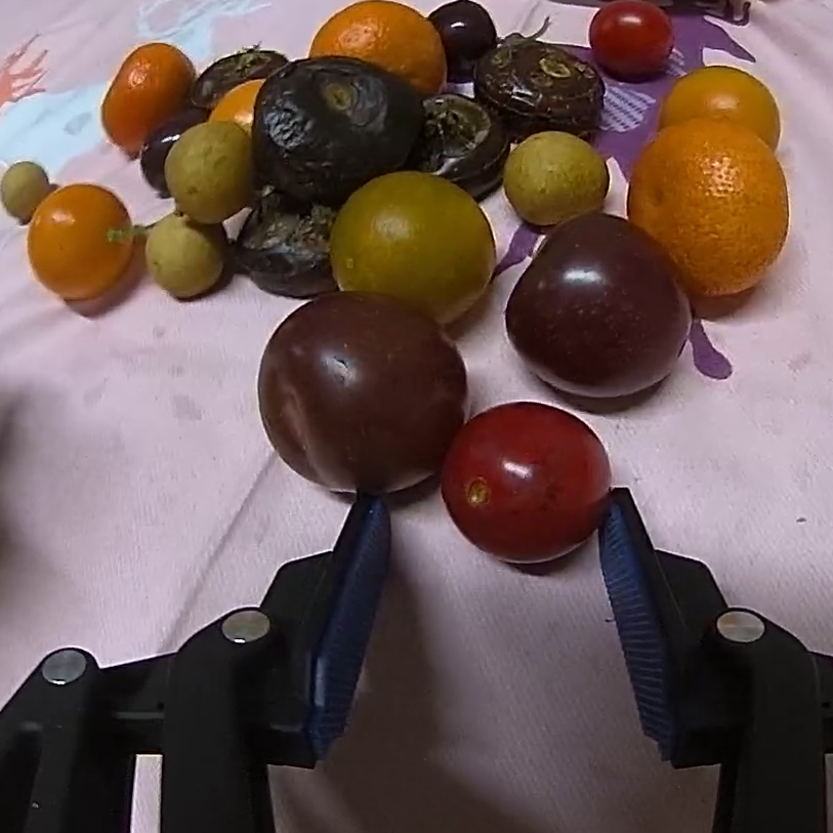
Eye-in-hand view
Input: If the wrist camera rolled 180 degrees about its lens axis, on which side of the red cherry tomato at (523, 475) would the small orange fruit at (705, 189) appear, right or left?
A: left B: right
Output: A
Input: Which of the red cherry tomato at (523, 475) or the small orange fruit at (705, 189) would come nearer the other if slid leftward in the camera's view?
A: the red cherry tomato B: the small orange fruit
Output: B
